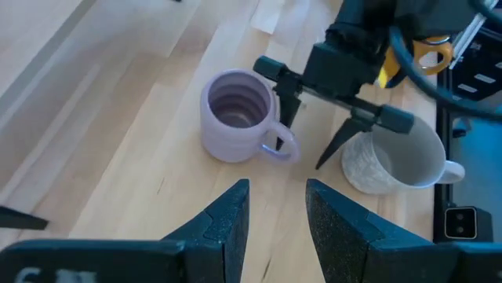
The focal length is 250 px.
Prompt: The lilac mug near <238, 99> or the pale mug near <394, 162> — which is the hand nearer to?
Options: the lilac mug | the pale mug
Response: the lilac mug

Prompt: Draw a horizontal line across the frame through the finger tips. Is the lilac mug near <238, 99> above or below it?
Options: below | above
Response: above

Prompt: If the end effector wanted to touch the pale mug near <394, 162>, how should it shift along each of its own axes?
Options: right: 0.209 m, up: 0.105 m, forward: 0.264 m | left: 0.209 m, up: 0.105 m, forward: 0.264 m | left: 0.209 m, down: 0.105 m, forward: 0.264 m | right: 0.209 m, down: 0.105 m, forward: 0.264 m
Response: right: 0.209 m, down: 0.105 m, forward: 0.264 m

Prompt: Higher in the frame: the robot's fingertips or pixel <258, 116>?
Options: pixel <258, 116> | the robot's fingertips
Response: pixel <258, 116>

